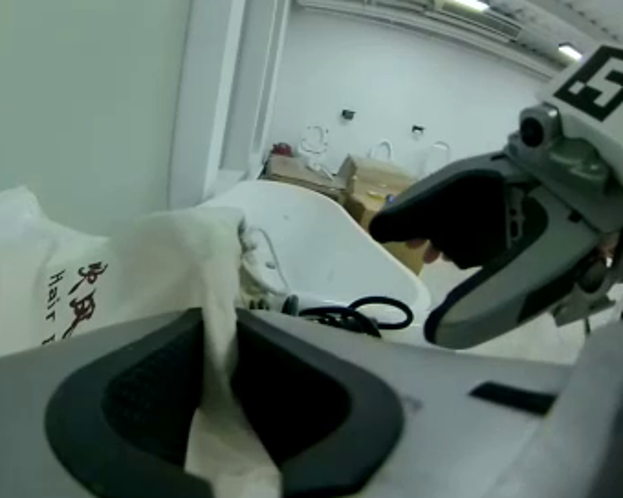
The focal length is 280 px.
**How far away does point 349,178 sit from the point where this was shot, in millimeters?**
2299

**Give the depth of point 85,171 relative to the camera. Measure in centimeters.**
46.1

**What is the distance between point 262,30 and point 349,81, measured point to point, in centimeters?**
267.9

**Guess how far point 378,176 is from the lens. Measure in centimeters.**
226.8

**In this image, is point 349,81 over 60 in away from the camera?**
Yes.

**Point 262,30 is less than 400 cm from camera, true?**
Yes.

